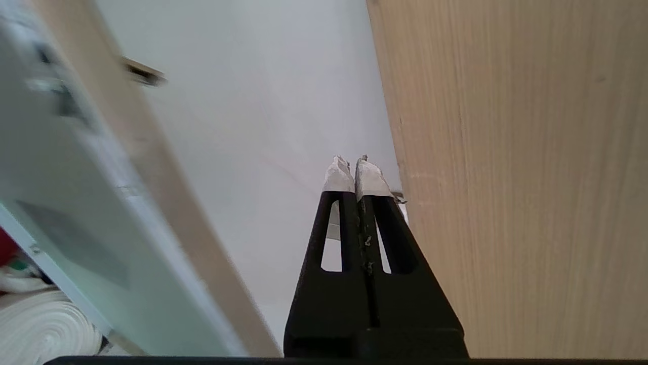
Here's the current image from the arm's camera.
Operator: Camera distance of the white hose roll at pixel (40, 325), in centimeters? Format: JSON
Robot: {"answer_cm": 58.7}
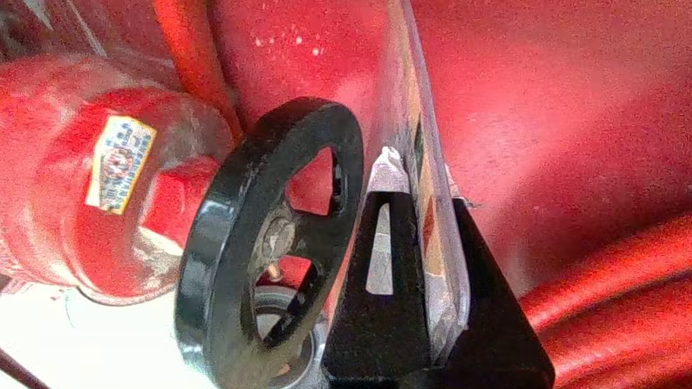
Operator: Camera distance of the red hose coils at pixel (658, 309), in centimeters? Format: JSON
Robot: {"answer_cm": 17.8}
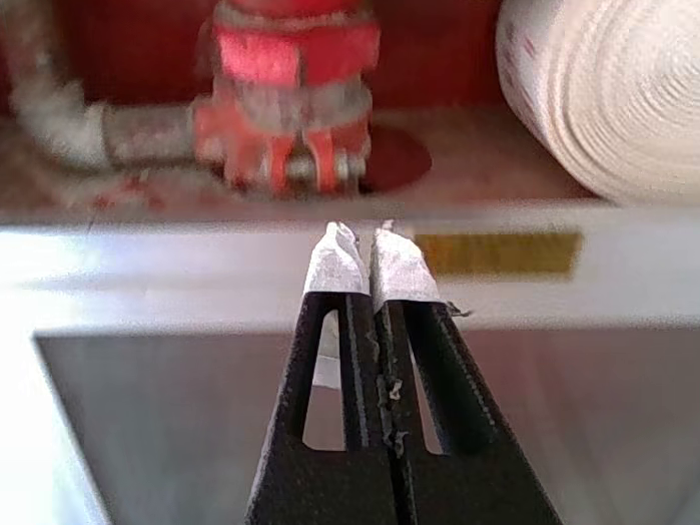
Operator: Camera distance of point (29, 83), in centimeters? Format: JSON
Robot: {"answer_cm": 36.4}
